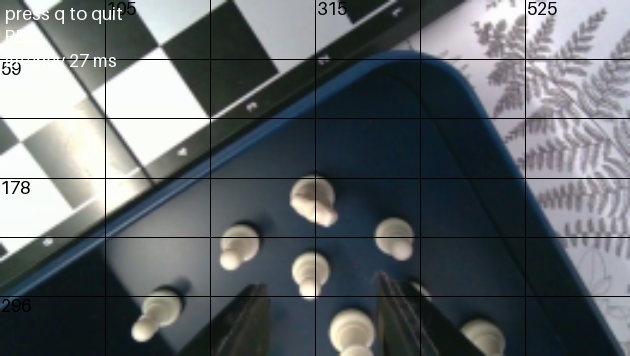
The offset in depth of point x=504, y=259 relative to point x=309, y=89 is 23 millimetres.
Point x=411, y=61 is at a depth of 96 millimetres.
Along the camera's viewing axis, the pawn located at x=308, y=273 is 152 millimetres out.
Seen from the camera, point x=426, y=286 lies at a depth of 162 millimetres.
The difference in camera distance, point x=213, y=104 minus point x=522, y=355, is -30 millimetres.
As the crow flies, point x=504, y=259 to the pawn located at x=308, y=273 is 87 millimetres.
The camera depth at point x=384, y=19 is 132 millimetres.
